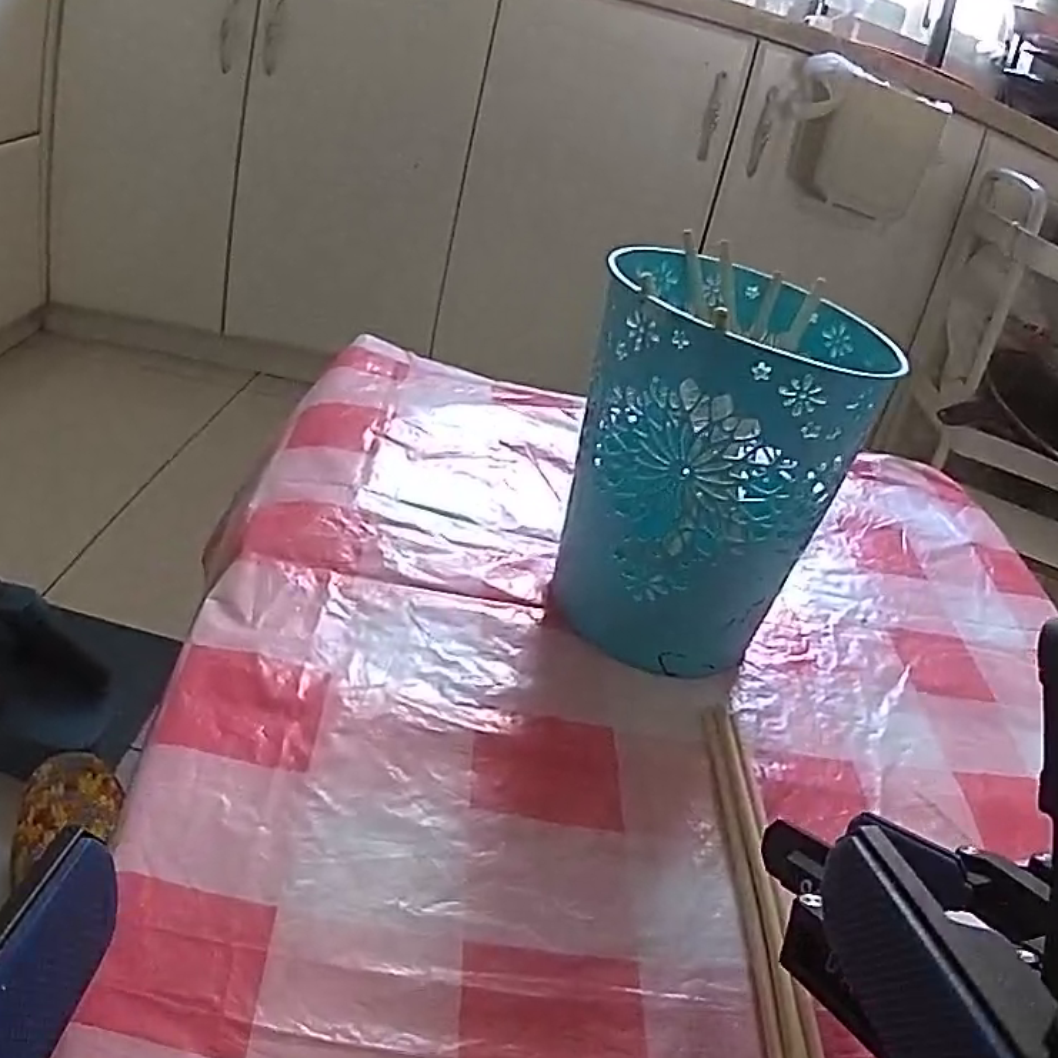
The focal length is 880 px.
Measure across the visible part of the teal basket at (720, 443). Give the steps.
Physical size: about 10.5 cm
Edge pixels: (585, 420), (820, 524)
Size in the image = sqrt((820 - 585)^2 + (524 - 420)^2) = 257 px
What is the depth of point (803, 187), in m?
1.124
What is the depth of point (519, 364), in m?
1.392
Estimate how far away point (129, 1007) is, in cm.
20.8
